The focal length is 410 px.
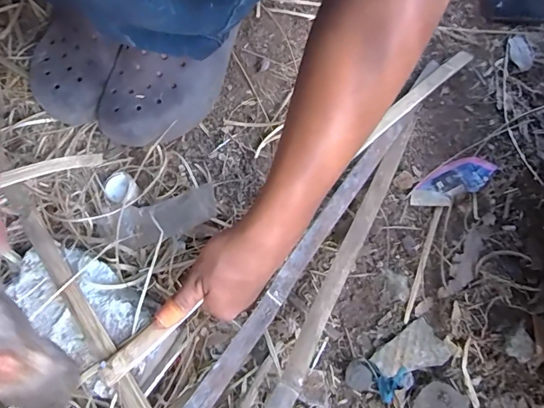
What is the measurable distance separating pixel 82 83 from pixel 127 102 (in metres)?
0.06

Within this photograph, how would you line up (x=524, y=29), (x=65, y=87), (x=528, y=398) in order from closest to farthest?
(x=528, y=398), (x=65, y=87), (x=524, y=29)

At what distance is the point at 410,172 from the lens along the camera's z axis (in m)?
0.46

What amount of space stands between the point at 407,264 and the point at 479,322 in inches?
3.36

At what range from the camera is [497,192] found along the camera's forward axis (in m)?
0.45

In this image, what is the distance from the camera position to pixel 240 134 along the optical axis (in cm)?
49.4

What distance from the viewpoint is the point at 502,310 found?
407 mm

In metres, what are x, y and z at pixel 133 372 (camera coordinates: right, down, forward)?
(-0.117, 0.142, 0.346)

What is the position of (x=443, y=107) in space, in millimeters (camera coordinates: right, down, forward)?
(207, -117, 490)

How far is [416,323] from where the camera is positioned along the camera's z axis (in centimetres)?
40.1

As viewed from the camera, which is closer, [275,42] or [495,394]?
[495,394]

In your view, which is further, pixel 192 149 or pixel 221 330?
pixel 192 149

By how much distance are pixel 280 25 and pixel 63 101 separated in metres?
0.29

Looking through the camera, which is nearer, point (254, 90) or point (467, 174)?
point (467, 174)

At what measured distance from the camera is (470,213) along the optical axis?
17.29 inches

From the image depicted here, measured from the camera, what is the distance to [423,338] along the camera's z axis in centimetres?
39.5

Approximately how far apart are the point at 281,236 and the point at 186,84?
0.25 meters

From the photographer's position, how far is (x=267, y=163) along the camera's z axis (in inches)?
18.87

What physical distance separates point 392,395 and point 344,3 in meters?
0.34

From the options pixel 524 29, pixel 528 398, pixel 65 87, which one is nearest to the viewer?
pixel 528 398

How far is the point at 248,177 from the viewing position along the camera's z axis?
1.562 feet

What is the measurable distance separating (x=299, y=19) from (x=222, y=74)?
0.13 metres

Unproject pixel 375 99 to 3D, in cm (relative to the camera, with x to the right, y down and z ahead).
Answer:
(6.8, -6.8, 26.5)
